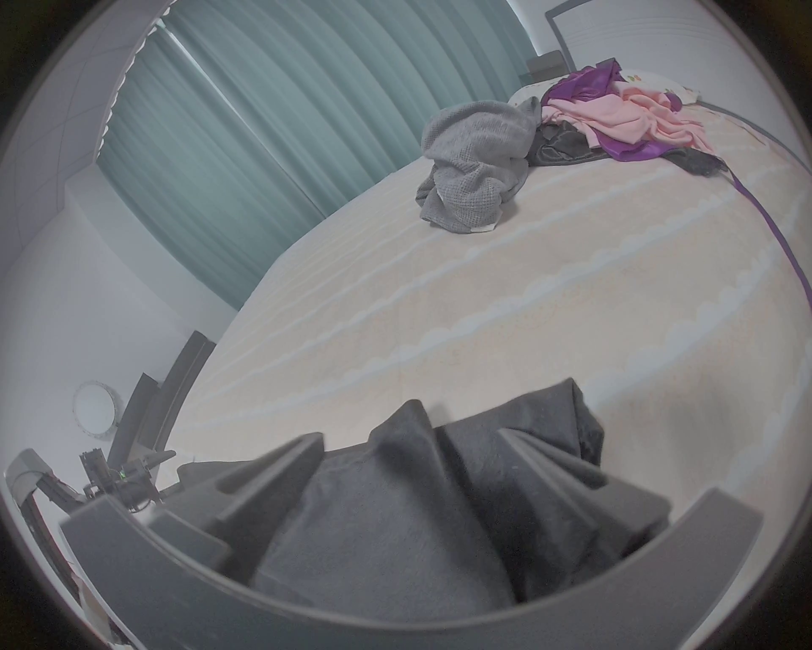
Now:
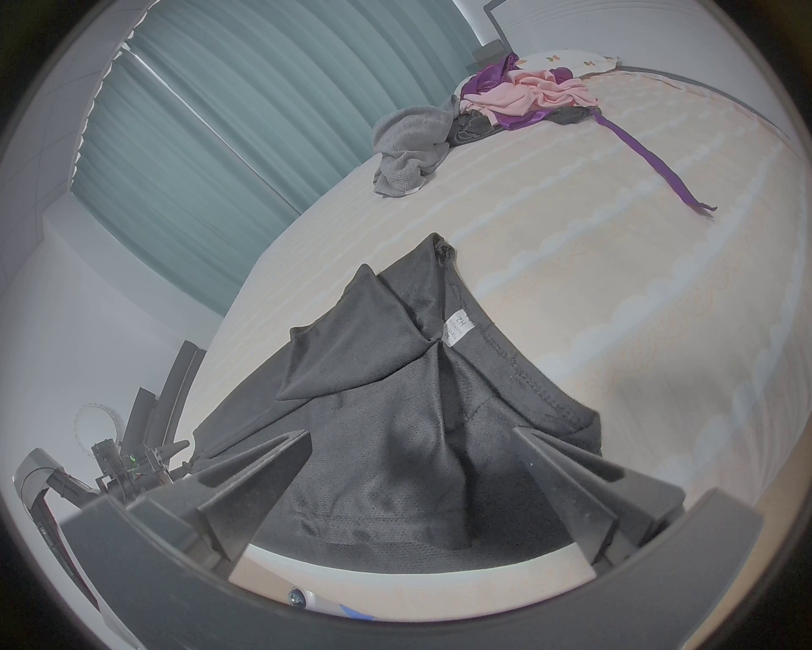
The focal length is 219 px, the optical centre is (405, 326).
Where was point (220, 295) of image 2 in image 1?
[236, 287]
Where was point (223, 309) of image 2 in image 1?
[237, 303]
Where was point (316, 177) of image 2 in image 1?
[345, 178]
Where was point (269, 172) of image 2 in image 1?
[296, 167]
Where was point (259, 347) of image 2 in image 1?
[246, 413]
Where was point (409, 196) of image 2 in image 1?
[477, 236]
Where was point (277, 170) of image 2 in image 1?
[304, 166]
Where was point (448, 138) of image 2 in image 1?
[530, 153]
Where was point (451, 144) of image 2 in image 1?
[530, 162]
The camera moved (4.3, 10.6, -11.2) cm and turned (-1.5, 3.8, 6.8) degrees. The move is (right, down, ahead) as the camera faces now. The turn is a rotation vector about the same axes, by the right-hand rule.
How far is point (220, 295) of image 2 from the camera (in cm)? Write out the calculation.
Match in image 1: (236, 287)
Lens distortion: too large to triangulate
Depth ≈ 189.1 cm
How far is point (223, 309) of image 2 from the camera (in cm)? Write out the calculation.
Match in image 1: (237, 303)
Lens distortion: too large to triangulate
Depth ≈ 204.7 cm
